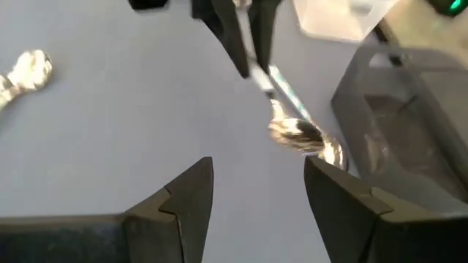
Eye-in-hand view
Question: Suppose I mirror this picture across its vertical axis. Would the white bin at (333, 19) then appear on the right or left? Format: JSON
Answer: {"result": "left"}

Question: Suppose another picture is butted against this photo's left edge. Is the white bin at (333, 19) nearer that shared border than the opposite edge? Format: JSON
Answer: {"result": "no"}

